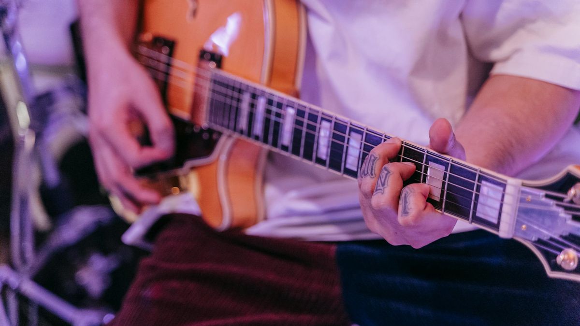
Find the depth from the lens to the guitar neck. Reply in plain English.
It's about 529 mm away.
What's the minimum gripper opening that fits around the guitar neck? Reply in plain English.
About 50 mm, judging by the image.
